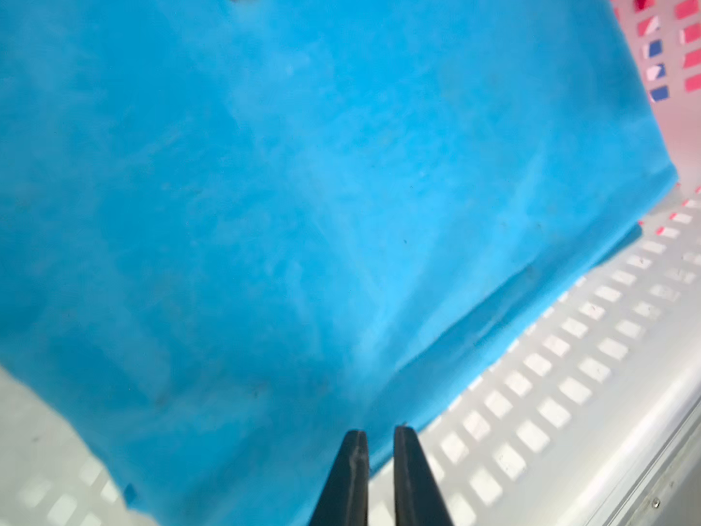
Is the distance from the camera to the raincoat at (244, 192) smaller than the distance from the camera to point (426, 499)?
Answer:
No
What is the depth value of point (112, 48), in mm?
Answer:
85 mm
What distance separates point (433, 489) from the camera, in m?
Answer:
0.069 m
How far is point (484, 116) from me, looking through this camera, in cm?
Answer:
10.9 cm
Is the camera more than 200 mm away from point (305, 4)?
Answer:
No
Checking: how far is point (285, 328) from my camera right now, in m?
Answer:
0.104 m
